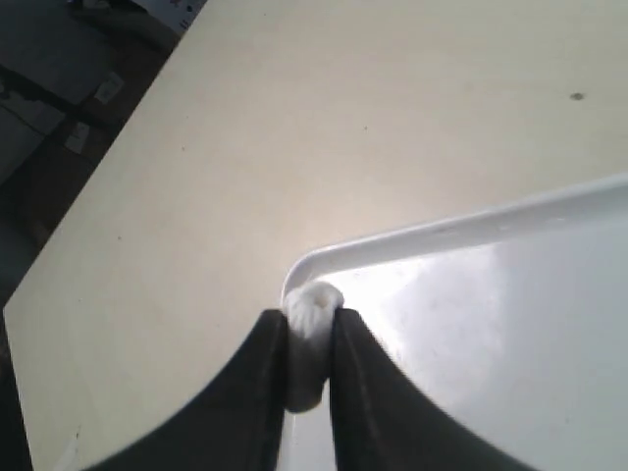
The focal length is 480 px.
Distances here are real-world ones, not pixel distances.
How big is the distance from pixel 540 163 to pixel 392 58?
173 mm

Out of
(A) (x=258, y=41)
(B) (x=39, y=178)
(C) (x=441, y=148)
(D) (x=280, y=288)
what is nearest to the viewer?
(C) (x=441, y=148)

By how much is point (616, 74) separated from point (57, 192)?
1.859 meters

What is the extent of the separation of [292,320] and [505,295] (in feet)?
0.567

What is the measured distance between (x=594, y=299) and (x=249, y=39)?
503 millimetres

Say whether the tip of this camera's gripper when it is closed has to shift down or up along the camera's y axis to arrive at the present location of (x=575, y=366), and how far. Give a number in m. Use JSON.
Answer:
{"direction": "down", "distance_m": 0.034}

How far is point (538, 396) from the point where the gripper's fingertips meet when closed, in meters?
0.148

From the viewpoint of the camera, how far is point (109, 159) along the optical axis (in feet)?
2.514

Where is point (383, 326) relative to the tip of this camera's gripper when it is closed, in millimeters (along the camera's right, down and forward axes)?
(43, 35, 172)

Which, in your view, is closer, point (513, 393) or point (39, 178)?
point (513, 393)

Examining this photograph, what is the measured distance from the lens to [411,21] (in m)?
0.402

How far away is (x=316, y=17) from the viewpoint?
513 mm

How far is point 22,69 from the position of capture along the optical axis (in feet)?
4.996

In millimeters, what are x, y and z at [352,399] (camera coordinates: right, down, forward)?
(7, 32, 83)

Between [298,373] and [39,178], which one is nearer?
[298,373]

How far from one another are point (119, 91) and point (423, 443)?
190.1 cm

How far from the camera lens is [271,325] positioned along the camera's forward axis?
10.4cm

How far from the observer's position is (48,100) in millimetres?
1515

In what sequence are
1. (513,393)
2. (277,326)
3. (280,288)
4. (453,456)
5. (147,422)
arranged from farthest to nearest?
1. (147,422)
2. (280,288)
3. (513,393)
4. (277,326)
5. (453,456)

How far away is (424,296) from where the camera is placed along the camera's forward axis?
0.924 ft

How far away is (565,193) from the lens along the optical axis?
0.239 meters

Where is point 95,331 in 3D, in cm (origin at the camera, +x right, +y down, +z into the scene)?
(-24.2, 12.9, 54.5)

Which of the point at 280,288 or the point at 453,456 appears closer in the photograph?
the point at 453,456

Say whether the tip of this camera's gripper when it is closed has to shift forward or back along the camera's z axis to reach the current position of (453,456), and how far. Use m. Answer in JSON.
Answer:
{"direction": "back", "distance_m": 0.058}

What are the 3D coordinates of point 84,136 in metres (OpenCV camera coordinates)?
(-0.809, -0.280, 1.732)

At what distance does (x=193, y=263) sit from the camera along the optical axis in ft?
1.531

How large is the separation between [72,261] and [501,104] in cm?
61.3
